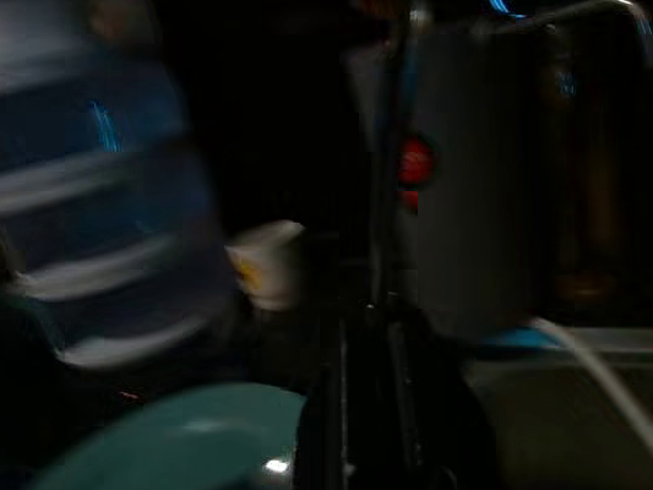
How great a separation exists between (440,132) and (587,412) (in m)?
0.243

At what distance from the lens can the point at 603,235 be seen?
393 millimetres

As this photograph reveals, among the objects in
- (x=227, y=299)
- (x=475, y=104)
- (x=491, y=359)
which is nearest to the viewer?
(x=475, y=104)

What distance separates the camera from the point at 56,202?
1.709ft

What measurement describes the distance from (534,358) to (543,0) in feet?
0.924

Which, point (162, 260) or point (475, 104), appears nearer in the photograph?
point (475, 104)

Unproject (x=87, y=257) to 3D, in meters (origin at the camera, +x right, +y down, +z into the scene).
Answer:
(-0.257, 0.013, 0.536)

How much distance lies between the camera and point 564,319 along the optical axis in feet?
1.343

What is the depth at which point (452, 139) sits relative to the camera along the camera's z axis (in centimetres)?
35.5

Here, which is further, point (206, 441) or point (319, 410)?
point (206, 441)

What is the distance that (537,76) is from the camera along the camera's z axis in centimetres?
36.5

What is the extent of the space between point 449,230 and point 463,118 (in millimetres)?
86

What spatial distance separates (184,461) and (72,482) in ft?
0.258

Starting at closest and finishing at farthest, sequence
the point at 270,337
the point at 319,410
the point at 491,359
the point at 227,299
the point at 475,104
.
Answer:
the point at 319,410 → the point at 475,104 → the point at 491,359 → the point at 270,337 → the point at 227,299

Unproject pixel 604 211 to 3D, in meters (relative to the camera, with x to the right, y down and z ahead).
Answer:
(0.223, -0.027, 0.388)

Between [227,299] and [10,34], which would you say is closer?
[10,34]

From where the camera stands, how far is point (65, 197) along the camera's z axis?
1.708 ft

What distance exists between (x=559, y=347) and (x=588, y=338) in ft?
0.077

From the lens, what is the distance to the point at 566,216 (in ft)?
1.293

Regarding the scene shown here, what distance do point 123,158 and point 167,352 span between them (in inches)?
8.27

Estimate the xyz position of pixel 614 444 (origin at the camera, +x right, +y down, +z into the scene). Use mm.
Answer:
(214, 148, 360)

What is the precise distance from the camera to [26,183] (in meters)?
0.507

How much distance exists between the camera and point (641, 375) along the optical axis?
36.8 cm
